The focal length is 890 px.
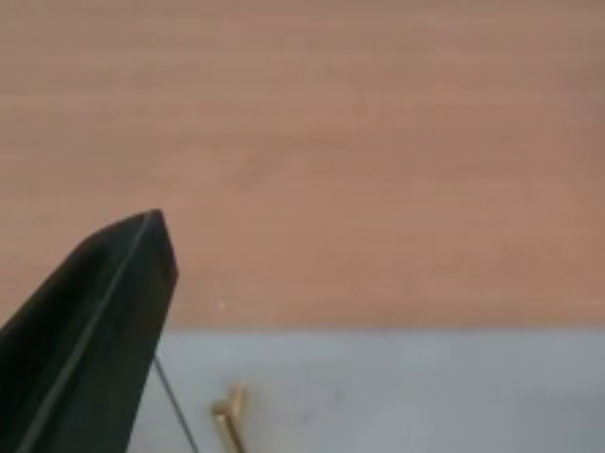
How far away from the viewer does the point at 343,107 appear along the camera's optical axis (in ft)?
1.678

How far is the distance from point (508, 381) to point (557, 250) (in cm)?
9.0

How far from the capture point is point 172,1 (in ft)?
1.989

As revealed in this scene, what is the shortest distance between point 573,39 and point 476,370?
0.727 ft

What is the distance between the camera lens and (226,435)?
1.597ft

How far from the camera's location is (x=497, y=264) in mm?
415

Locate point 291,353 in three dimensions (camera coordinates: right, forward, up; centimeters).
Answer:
(-0.3, 46.5, -6.7)

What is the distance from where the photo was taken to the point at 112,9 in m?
0.607

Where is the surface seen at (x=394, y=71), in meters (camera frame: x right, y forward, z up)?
(0.058, 0.530, 0.092)

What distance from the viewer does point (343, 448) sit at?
545 mm

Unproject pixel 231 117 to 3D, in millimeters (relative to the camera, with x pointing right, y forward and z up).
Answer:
(-36, 513, 61)

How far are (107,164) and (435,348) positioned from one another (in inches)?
7.96

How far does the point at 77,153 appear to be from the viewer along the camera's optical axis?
0.506m

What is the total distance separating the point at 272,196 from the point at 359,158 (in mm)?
52

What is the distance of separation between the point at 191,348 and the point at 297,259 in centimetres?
8.2

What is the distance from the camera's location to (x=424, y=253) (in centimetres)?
42.5

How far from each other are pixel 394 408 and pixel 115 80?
0.839 ft

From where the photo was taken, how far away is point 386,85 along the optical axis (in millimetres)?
520
